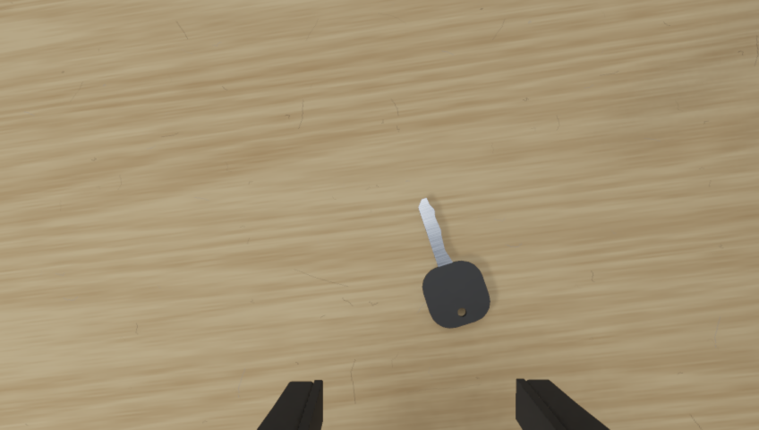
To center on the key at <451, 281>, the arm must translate right.
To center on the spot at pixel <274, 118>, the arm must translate left.
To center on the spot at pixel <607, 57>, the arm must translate right.
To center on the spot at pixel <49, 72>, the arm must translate left.
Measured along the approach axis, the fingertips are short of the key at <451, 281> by 9 cm.
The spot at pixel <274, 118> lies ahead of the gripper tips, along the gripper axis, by 11 cm.
